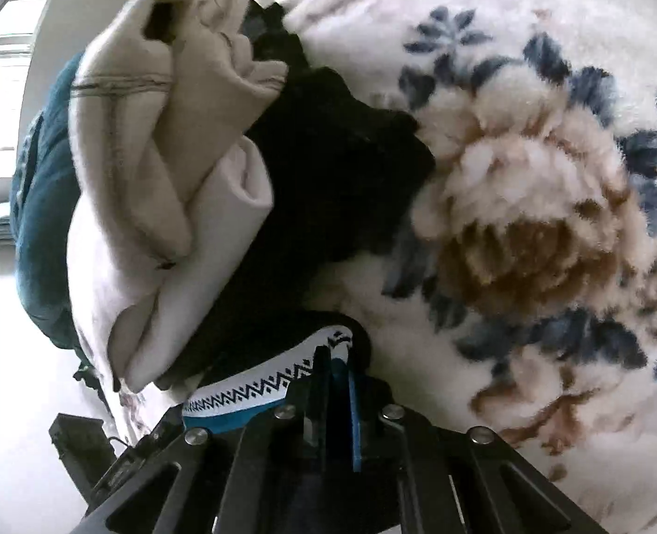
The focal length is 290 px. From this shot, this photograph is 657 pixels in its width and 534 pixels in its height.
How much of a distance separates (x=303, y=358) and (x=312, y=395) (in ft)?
0.104

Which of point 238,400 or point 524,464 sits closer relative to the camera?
point 524,464

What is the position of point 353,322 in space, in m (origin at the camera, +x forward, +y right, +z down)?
(0.115, 0.010, 0.023)

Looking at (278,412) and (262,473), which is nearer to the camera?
(262,473)

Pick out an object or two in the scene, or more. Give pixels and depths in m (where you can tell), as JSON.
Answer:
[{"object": "patterned sock", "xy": [256, 391], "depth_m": 0.114}, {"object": "black garment", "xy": [335, 169]}, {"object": "blanket", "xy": [549, 80]}, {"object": "dark teal cloth", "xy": [42, 206]}, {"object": "cream garment", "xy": [153, 160]}]

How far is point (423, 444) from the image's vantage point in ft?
0.188

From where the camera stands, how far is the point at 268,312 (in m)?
0.132

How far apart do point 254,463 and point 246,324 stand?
8.8cm

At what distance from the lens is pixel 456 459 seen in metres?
0.056

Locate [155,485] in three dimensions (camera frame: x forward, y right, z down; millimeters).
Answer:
(42, -41, 50)

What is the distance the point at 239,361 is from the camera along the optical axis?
0.421 feet

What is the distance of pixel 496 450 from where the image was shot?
2.09 inches

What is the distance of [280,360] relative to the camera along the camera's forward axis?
0.117 meters

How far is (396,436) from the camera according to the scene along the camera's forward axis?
0.215 feet

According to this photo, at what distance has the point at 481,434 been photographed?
0.200ft

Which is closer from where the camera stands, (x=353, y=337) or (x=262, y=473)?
(x=262, y=473)

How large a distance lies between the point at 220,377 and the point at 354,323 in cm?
7.3

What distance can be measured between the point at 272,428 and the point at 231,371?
7.1cm
